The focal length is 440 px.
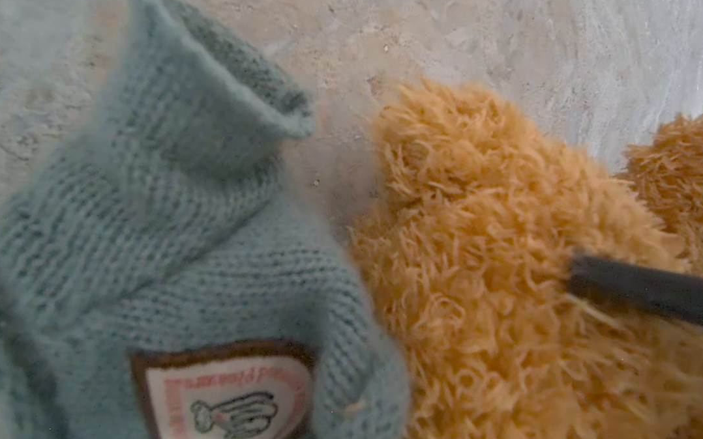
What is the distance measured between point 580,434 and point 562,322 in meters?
0.019

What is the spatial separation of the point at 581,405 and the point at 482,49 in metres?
0.143

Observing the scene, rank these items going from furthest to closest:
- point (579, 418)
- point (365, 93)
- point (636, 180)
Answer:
1. point (636, 180)
2. point (365, 93)
3. point (579, 418)

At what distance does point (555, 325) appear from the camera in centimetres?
9.0

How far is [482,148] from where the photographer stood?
0.104 m

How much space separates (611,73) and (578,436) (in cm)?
24.1

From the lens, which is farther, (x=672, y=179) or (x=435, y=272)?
(x=672, y=179)

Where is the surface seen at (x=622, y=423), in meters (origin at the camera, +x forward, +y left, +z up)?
(0.090, -0.054, -0.038)

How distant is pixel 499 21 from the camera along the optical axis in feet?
0.634

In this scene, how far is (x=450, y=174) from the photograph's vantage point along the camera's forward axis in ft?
0.332

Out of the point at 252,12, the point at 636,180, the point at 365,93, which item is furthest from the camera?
the point at 636,180

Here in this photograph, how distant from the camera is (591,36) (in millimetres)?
246

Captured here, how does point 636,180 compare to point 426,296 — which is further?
point 636,180

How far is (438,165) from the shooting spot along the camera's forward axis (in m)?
0.101

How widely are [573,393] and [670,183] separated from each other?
0.118m

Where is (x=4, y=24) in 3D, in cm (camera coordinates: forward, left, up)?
(8.9, 7.5, 3.9)

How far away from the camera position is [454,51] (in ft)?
0.581

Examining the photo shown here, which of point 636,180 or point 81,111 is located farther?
point 636,180

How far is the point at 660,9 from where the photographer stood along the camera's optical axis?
29.8 centimetres

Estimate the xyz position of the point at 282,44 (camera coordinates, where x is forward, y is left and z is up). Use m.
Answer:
(0.130, 0.021, 0.050)

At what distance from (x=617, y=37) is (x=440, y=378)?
0.866 ft

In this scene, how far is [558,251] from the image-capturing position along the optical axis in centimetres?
9.4

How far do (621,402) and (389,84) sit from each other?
0.112 meters
